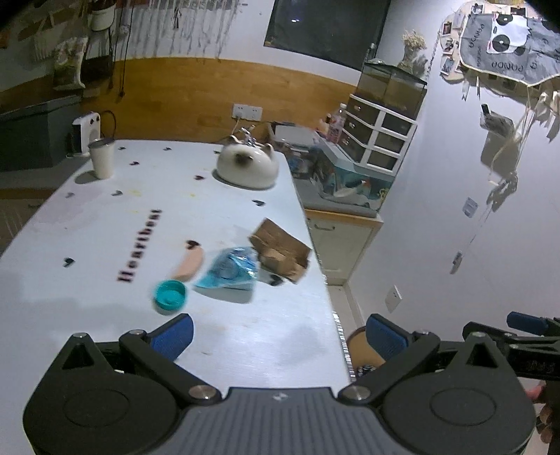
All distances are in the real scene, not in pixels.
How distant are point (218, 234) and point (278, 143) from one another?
2.708ft

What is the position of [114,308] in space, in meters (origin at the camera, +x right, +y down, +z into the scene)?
(-0.247, 0.081, 0.332)

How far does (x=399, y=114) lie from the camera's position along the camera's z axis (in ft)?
2.947

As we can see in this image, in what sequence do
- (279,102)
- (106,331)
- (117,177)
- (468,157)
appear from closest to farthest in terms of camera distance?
(106,331)
(117,177)
(468,157)
(279,102)

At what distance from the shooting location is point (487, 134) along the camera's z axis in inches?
22.57

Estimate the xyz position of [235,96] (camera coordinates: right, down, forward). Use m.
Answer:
(-0.244, -0.905, 1.275)

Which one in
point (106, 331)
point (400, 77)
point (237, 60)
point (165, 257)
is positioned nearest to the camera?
point (106, 331)

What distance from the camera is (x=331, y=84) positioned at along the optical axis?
126.9 centimetres

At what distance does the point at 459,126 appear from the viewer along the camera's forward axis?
2.281 feet

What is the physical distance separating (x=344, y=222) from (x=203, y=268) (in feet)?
2.990

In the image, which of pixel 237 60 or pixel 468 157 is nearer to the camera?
pixel 468 157

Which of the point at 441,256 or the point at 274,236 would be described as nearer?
the point at 274,236

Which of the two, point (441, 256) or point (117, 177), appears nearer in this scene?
point (117, 177)

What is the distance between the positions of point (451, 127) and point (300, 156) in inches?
28.38

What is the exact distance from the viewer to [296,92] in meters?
1.291

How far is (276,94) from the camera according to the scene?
129.3 cm

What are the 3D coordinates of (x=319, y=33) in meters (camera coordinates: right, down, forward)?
(0.233, -1.284, 1.084)

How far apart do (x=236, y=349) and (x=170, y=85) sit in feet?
4.866

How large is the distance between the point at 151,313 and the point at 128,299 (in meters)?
0.047

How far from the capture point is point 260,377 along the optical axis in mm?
312

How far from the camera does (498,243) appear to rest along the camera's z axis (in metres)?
0.564

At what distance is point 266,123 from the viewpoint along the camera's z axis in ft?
4.599

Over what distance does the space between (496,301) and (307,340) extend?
2.037 ft
